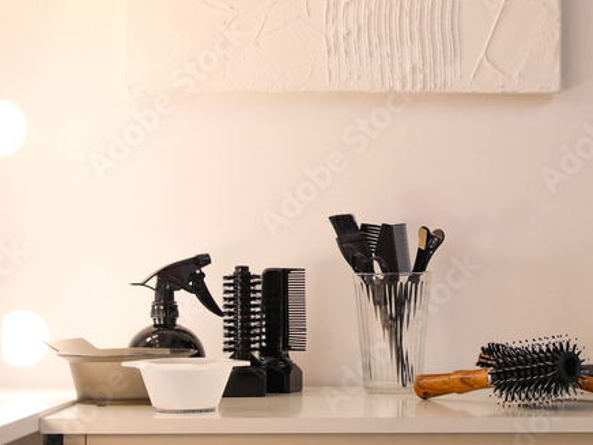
how long is the black comb near (283, 327)
1) 0.14 metres
2) 0.26 metres
=> 1)
Quick question, how long is the glass cup near (392, 328)?
1) 0.07 metres
2) 0.13 metres
=> 2)
Does the black comb near (283, 327) fit in 0.08 metres of space side to side?
1) No
2) Yes
=> 2)
How far does the round hair brush near (514, 373) lie from the point of view of this shot?
1) 2.40 metres
2) 1.41 metres
=> 2)
